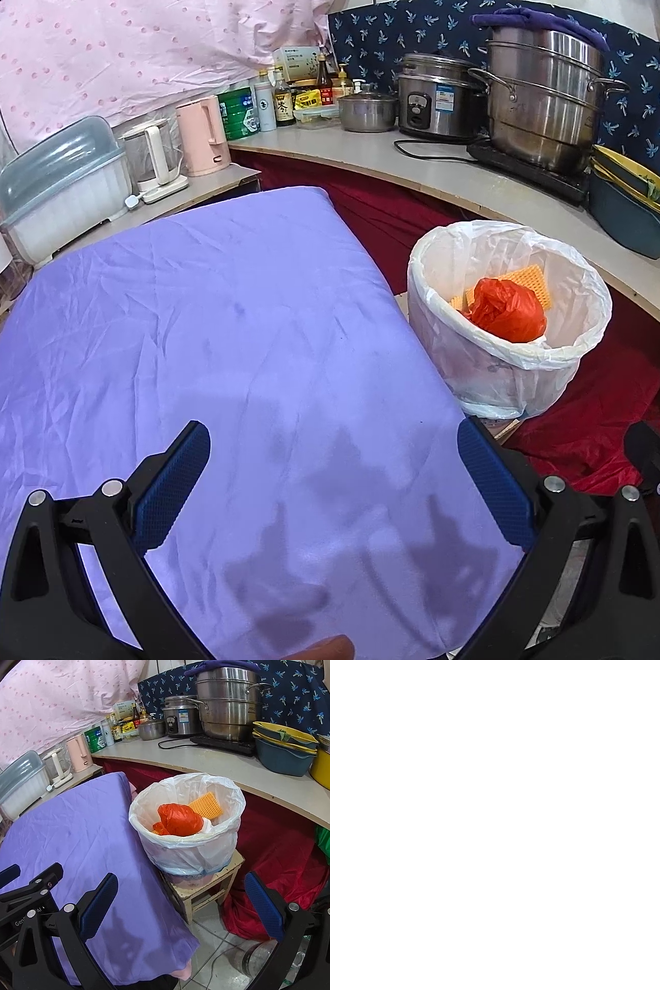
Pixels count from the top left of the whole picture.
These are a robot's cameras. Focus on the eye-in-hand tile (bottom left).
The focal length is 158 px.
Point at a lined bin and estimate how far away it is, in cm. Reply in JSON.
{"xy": [187, 838], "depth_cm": 26.6}
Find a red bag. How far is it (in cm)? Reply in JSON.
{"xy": [180, 819], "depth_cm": 30.9}
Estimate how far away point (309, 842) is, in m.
0.377
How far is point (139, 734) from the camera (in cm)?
84.3
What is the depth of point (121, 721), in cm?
95.9
